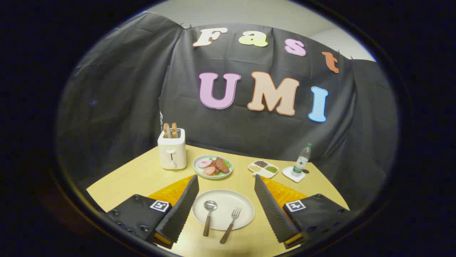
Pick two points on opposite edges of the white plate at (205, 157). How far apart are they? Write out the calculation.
Actual size ≈ 21.1 cm
Opposite edges: (193, 167), (233, 167)
Size in pixels = 233 - 193 = 40 px
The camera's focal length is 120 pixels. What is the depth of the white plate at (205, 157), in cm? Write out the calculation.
Distance from the camera = focal length × actual size / size in pixels = 120 × 21.1 / 40 = 63.3 cm
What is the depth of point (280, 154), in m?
0.883
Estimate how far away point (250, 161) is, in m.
0.745
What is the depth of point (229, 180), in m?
0.520
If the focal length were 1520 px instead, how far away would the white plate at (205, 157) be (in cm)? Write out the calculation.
Distance from the camera = focal length × actual size / size in pixels = 1520 × 21.1 / 40 = 801.8 cm
